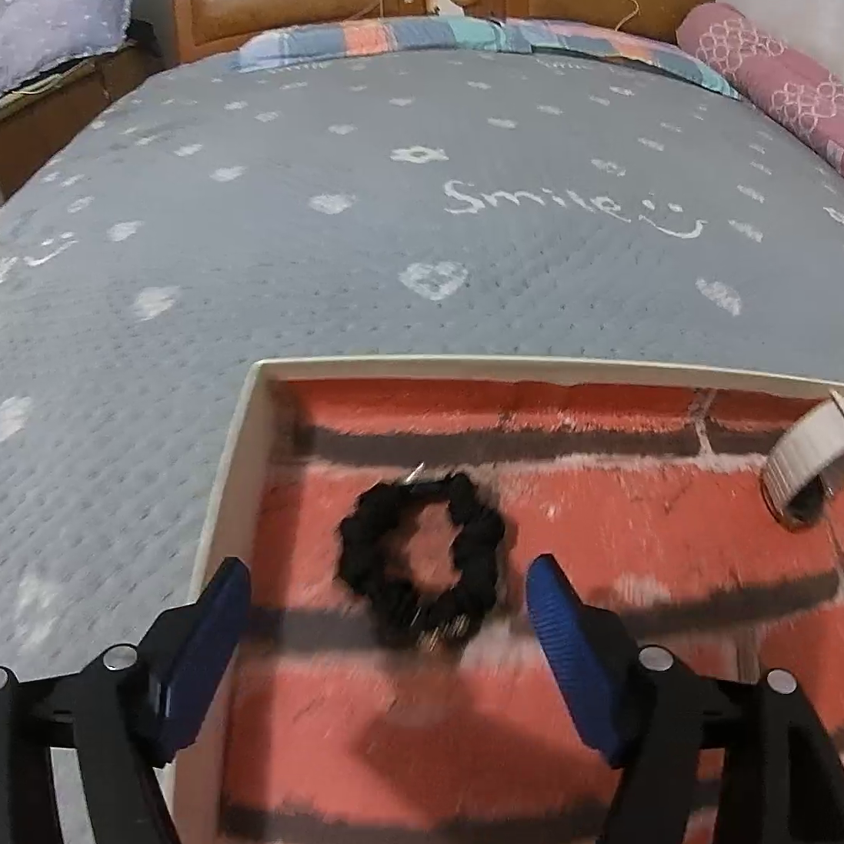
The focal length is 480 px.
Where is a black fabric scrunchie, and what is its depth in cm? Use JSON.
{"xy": [448, 618], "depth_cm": 14.6}
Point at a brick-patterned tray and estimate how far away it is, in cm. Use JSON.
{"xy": [405, 802], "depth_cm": 12.5}
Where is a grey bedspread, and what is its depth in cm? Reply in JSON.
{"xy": [8, 500], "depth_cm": 20.3}
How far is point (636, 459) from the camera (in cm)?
19.0
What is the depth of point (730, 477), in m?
0.18
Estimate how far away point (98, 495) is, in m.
0.20
